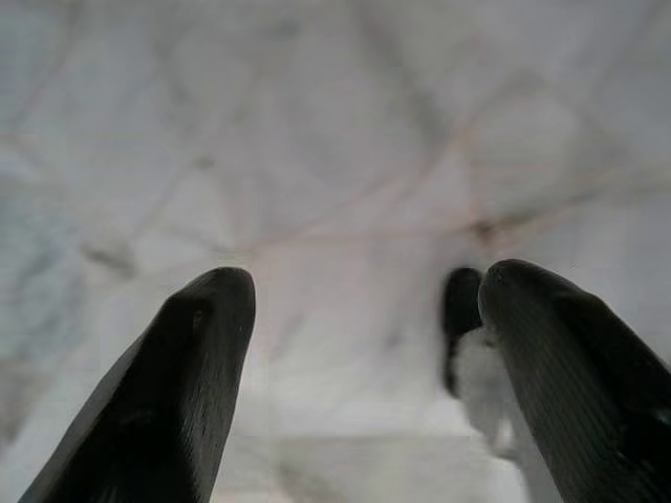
[request] When you look at this photo, can you tell me which of the two, point column 264, row 75 or point column 470, row 258, is positioned farther away from the camera that took it?
[reply] Point column 264, row 75
[request] Need depth of point column 160, row 248 from the camera. In cm, please.
[reply] About 77.6cm
[request] How far away does point column 169, row 158 sit from the point where this was shot, in cm?
[reply] About 78.1cm
